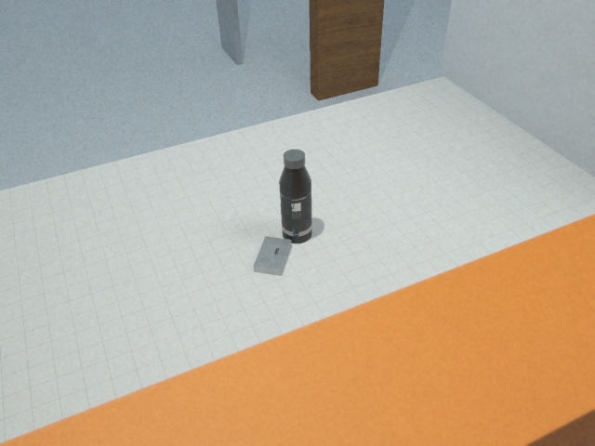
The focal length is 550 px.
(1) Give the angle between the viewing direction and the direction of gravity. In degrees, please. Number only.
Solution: 49
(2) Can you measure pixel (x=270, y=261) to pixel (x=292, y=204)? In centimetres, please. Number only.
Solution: 9
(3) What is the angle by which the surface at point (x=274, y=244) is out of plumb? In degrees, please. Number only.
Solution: 88
